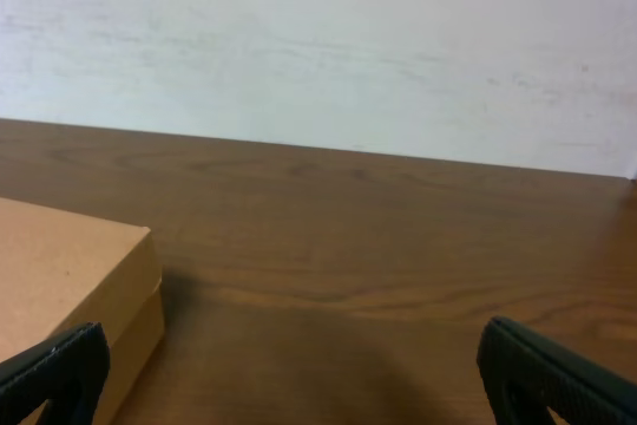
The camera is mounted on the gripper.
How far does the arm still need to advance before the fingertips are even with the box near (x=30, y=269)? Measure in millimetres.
95 mm.
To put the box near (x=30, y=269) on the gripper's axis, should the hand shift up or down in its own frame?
Down.
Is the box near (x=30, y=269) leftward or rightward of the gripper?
Left.
